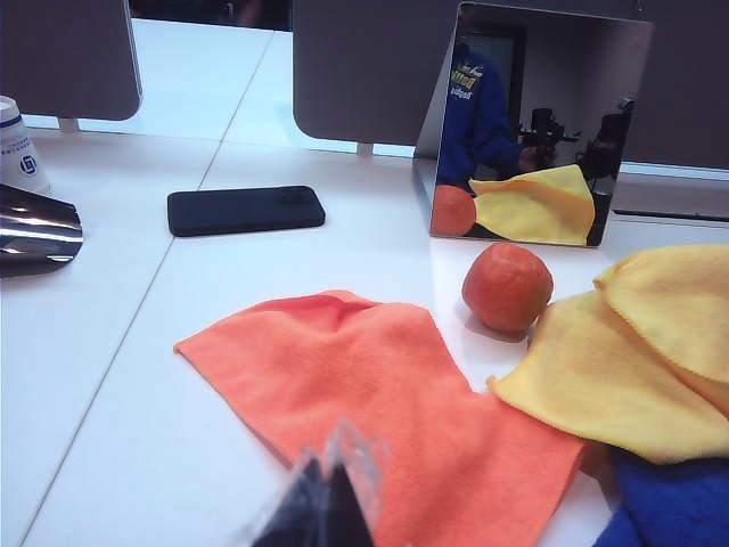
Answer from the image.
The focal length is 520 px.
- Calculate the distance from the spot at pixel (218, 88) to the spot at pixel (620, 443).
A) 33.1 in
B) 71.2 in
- A
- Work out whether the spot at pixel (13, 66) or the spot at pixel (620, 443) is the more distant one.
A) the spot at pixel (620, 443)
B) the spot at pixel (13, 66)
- B
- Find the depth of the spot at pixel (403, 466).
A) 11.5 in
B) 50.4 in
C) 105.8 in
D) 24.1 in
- A
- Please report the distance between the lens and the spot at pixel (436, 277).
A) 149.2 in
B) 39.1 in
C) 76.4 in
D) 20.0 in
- D
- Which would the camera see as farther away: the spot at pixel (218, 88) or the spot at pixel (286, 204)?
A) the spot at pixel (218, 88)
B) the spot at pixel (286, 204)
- A
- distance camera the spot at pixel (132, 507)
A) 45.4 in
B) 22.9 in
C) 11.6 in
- C
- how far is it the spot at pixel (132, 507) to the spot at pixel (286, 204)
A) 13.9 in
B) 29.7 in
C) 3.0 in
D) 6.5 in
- A
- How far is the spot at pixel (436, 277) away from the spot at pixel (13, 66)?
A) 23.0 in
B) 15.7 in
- A
